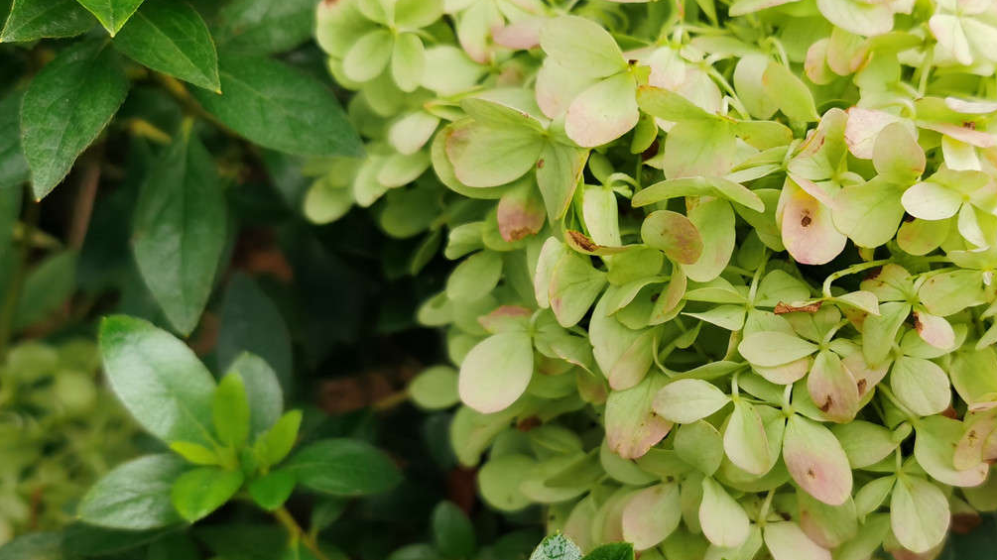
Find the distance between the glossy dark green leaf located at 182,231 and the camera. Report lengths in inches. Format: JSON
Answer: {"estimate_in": 12.8}
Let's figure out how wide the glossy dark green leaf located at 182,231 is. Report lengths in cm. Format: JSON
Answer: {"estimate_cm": 2.2}
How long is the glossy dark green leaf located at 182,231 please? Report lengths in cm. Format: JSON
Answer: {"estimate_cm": 4.6}
